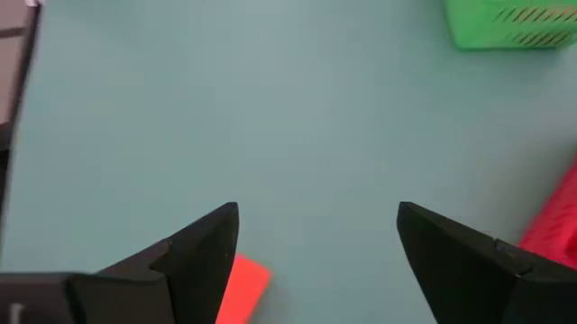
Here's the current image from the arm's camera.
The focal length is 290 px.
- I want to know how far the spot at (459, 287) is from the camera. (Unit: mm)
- About 73 millimetres
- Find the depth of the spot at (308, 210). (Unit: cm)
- About 18.4 centimetres
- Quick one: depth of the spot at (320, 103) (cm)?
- About 21.6 centimetres
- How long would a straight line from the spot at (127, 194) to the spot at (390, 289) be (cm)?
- About 17.6 centimetres
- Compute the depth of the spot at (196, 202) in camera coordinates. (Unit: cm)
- About 18.9 centimetres
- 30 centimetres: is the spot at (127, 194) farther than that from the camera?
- No
